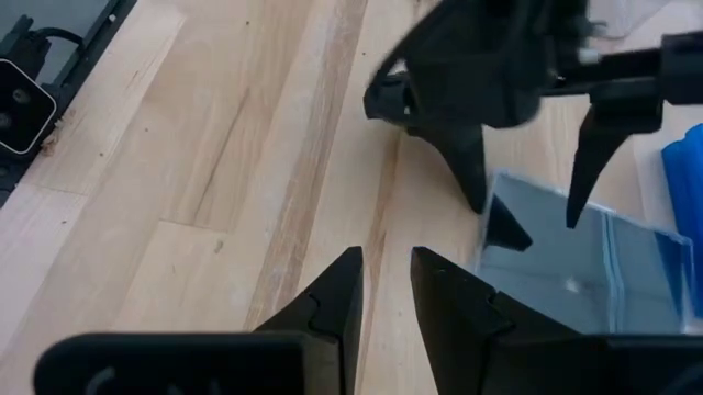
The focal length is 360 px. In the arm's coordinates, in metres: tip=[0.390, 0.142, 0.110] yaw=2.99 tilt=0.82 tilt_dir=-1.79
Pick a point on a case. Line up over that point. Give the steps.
Case: pixel (571, 269)
Spot straight below the gripper: (357, 314)
Gap right in the image ≈ 0.140 m
Gap up in the image ≈ 0.030 m
Image right, in the arm's axes = (cos(yaw), sin(yaw)) = (cos(2.99), sin(2.99)) = (-0.989, 0.151)
Image up, in the arm's axes = (-sin(yaw), cos(yaw)) = (-0.151, -0.989)
Move = gap right × image right + gap up × image up = 0.140 × (-0.989, 0.151) + 0.030 × (-0.151, -0.989) = (-0.143, -0.009) m
New position = tip + move = (0.390, 0.142) + (-0.143, -0.009) = (0.247, 0.133) m
Distance to move = √((-0.143)² + (-0.009)²) = 0.143 m
Lined up to begin with (within 0.02 m)? 0.143 ≥ 0.02, so no
